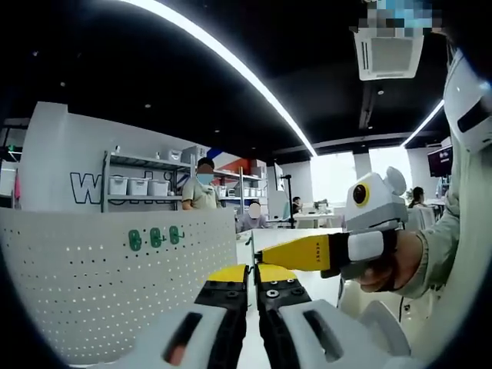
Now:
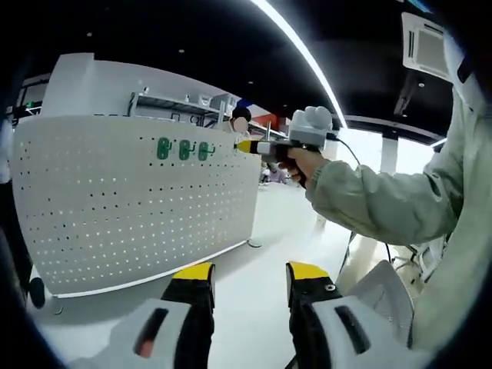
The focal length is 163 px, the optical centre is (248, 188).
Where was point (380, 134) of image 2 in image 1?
[350, 152]
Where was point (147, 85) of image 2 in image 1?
[118, 143]
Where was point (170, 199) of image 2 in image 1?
[152, 284]
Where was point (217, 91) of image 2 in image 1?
[186, 144]
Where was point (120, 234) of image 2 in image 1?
[114, 318]
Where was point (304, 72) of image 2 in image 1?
[266, 111]
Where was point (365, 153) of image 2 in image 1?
[339, 174]
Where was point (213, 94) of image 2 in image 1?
[182, 147]
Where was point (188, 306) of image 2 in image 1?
on the gripper
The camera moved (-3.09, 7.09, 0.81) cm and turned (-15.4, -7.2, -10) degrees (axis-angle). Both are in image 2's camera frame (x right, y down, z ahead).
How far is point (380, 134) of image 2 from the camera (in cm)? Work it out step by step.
In image 1: (350, 152)
Lens distortion: too large to triangulate
Estimated depth ~ 413.1 cm
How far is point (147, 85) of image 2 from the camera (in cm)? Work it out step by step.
In image 1: (118, 143)
Lens distortion: too large to triangulate
Estimated depth ~ 194.7 cm
